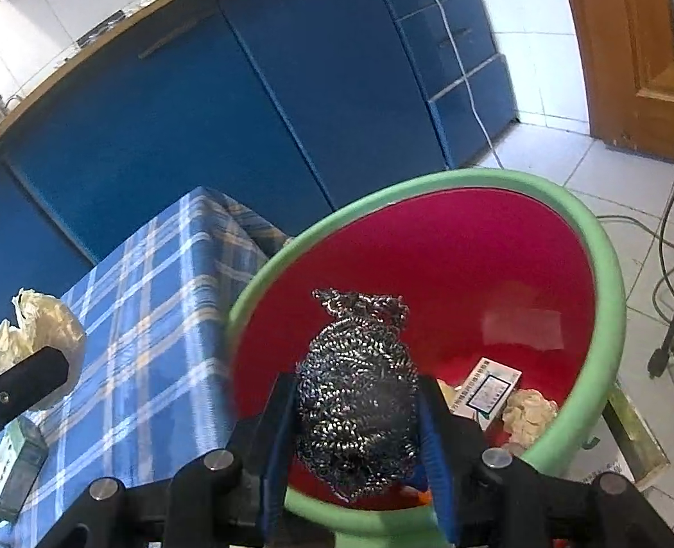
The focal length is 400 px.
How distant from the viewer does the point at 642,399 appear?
1.675ft

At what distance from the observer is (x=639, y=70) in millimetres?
685

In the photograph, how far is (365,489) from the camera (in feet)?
0.344

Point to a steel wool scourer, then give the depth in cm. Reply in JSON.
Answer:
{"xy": [357, 392], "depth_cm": 10.4}

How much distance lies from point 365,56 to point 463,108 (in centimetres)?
38.7

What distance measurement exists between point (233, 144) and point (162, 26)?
0.274m

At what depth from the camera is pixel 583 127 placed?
1.026m

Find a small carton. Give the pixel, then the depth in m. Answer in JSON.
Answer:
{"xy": [487, 395], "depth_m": 0.360}

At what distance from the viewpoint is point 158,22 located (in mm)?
535

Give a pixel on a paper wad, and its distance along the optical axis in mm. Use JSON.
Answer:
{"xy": [531, 411], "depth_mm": 321}

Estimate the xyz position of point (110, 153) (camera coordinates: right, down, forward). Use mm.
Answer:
(-397, -212, 585)

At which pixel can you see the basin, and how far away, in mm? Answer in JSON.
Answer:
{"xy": [609, 309], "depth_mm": 138}

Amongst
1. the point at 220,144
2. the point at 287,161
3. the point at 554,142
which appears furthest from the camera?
the point at 554,142

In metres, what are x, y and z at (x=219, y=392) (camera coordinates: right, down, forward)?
(-0.063, 0.063, 0.196)

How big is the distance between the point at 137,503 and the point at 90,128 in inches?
26.79

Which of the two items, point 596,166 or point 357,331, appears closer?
point 357,331

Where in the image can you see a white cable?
(457, 53)

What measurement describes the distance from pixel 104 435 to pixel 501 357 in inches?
14.46

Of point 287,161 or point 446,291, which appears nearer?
point 446,291

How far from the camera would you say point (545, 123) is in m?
1.132

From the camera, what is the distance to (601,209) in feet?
2.694

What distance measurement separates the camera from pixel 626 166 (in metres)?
0.866
